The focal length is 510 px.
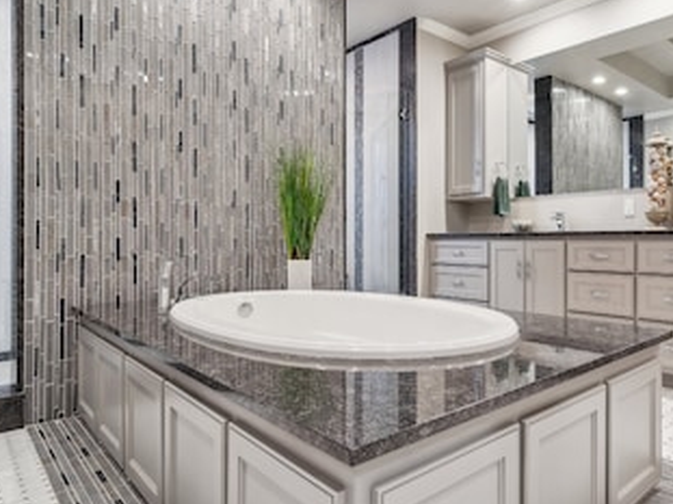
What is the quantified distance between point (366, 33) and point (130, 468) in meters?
3.42

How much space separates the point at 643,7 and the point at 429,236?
2.04 meters

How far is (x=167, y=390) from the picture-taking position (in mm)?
1451

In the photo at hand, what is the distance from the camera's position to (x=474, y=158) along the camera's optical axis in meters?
3.57

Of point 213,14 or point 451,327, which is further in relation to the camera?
point 213,14

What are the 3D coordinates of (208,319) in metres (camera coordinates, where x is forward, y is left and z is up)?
(1.74, 0.36, -0.21)

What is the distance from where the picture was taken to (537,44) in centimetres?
340

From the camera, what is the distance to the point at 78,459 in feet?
6.73

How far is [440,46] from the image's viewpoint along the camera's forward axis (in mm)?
3820

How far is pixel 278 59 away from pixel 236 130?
0.51 m

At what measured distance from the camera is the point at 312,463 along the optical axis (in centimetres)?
86

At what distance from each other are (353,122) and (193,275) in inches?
81.3

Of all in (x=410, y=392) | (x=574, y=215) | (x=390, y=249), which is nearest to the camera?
(x=410, y=392)

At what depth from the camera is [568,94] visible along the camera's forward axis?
3403 mm

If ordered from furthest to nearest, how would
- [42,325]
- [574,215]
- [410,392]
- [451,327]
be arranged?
[574,215] → [42,325] → [451,327] → [410,392]

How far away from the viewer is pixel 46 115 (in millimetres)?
2477

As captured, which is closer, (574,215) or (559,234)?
(559,234)

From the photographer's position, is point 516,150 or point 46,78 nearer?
point 46,78

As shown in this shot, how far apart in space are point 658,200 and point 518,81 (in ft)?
4.79

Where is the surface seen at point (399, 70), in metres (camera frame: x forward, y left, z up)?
(3.81, -0.52, 1.38)

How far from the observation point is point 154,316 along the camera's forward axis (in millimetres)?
2109

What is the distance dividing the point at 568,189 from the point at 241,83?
219cm

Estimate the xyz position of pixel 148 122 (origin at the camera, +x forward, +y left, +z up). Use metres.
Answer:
(2.69, 0.83, 0.62)
